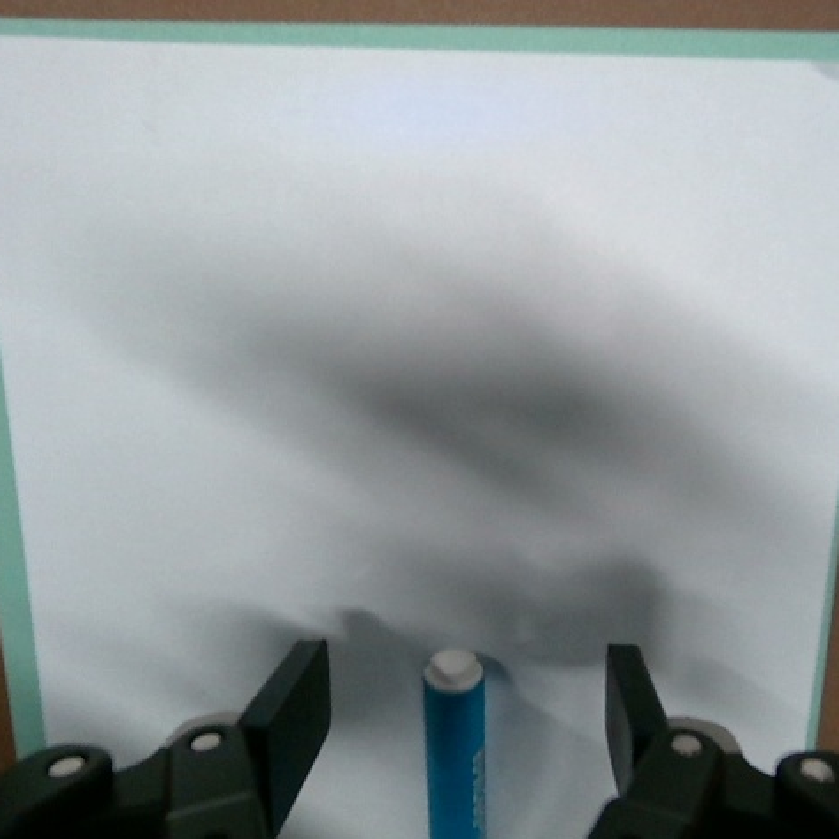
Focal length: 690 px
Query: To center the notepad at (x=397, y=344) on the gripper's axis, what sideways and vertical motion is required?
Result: Left 18 mm, up 79 mm.
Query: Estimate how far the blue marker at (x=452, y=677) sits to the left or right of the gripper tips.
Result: Left 6 mm.
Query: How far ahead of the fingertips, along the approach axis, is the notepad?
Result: Roughly 12 mm.
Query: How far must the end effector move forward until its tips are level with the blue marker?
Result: Roughly 8 mm.
